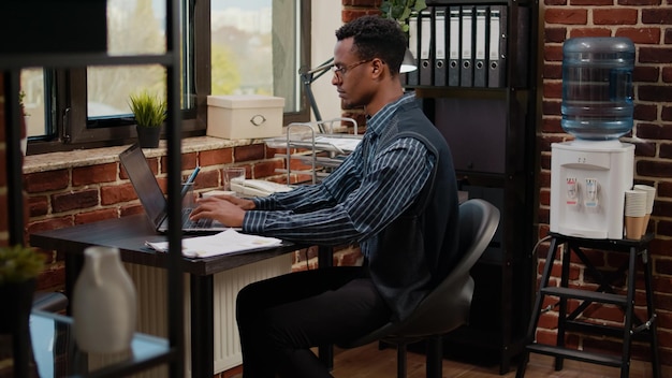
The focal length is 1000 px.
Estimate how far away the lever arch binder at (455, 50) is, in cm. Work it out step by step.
Edge pixels: (456, 6), (454, 86)
Actual span ≈ 32.3 cm
Span in the image = √((456 − 454)² + (86 − 6)²) = 80 px
Distance from the camera = focal length × actual span / span in the image = 1000 × 32.3 / 80 = 403.7 cm
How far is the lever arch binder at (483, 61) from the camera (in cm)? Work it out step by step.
Edge pixels: (483, 9), (482, 87)
Actual span ≈ 30.9 cm
Span in the image = √((483 − 482)² + (87 − 9)²) = 78 px
Distance from the camera = focal length × actual span / span in the image = 1000 × 30.9 / 78 = 396.2 cm
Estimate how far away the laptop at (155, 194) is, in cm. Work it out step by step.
Edge pixels: (119, 155), (225, 229)
Actual span ≈ 38.2 cm
Span in the image = √((225 − 119)² + (229 − 155)²) = 129 px
Distance from the camera = focal length × actual span / span in the image = 1000 × 38.2 / 129 = 296.1 cm
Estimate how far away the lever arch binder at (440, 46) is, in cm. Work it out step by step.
Edge pixels: (442, 7), (441, 85)
Actual span ≈ 31.8 cm
Span in the image = √((442 − 441)² + (85 − 7)²) = 78 px
Distance from the camera = focal length × actual span / span in the image = 1000 × 31.8 / 78 = 407.7 cm
